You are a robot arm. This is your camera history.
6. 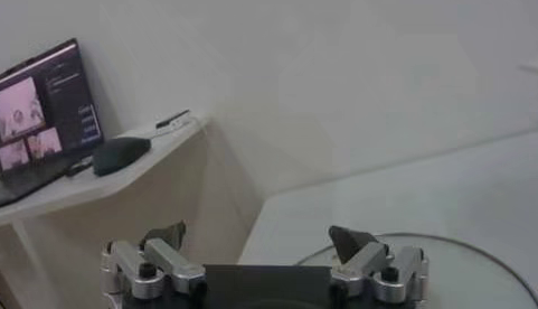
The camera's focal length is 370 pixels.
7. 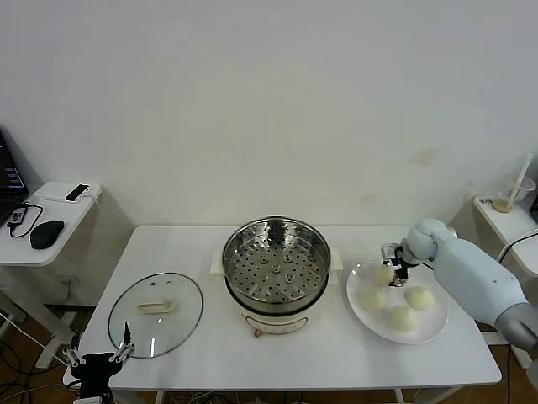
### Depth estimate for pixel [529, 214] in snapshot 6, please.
About 18.0 inches

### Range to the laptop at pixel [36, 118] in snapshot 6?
About 32.8 inches

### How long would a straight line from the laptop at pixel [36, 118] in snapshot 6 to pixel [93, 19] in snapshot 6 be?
About 11.0 inches

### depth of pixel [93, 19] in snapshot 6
About 29.7 inches

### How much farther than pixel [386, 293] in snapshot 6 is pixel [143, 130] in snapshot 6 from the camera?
About 22.7 inches

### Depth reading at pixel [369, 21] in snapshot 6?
About 25.4 inches

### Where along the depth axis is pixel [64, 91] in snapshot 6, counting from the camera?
About 31.5 inches

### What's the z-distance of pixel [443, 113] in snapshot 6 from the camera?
About 26.2 inches

